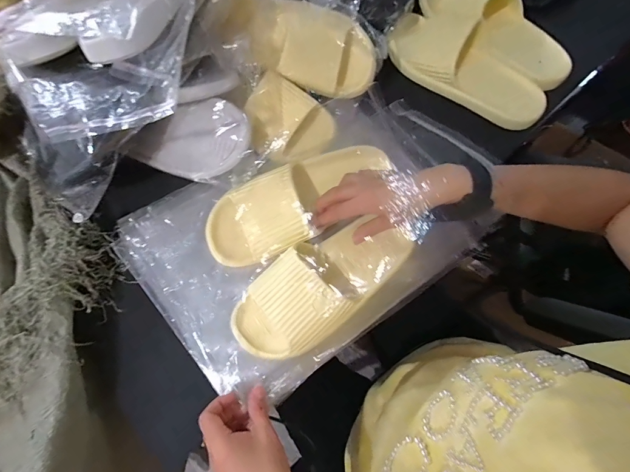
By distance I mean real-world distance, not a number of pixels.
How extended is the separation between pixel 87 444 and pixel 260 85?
47.4cm

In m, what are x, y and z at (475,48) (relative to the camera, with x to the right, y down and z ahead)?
(0.250, -0.293, 0.529)

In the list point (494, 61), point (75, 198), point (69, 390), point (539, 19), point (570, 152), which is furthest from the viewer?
point (570, 152)

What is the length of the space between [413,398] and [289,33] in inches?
18.58

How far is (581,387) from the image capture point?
0.221m

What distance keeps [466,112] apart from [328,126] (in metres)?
0.229

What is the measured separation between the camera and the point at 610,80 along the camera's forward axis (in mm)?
1102

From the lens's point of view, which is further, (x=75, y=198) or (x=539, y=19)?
(x=539, y=19)

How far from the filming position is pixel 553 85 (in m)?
0.533

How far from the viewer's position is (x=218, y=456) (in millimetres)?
328

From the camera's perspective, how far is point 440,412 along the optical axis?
11.27 inches

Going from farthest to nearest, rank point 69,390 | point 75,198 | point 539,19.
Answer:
point 539,19 → point 75,198 → point 69,390

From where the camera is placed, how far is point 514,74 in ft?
1.706

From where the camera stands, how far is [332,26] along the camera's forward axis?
0.448 m

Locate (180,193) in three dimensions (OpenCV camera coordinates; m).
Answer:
(-0.181, -0.057, 0.456)

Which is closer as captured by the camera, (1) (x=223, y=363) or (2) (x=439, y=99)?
(1) (x=223, y=363)

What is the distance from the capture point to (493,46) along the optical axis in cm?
53.2

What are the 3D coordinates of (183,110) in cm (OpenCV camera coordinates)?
(-17.1, -16.4, 44.2)

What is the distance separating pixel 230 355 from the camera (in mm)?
409

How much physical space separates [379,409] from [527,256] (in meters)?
0.541

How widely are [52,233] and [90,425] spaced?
231 mm

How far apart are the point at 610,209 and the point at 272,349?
15.09 inches

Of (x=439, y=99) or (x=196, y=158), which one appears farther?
(x=439, y=99)
